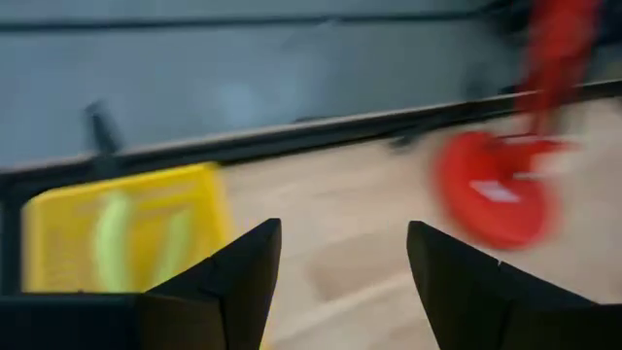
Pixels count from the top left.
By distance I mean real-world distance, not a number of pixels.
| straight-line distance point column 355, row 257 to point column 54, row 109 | 137.6 centimetres |
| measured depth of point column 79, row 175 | 24.6 centimetres |
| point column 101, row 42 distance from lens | 135.0 centimetres |
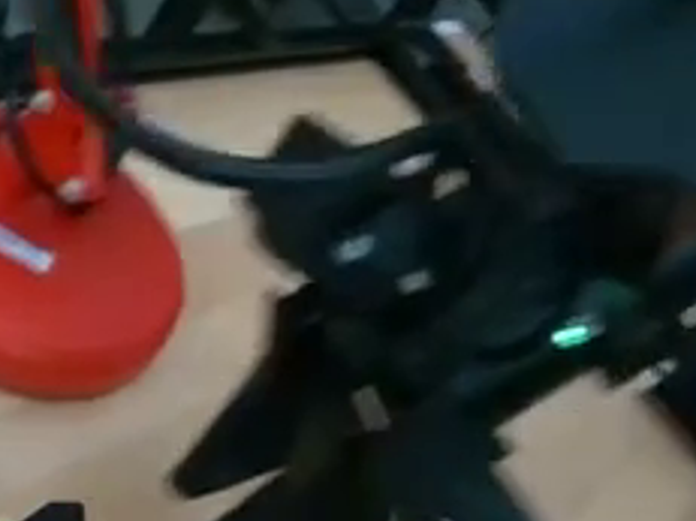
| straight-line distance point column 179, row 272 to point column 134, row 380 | 5.7 centimetres |
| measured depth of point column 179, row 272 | 45.0 centimetres |
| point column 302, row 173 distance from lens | 25.8 centimetres |
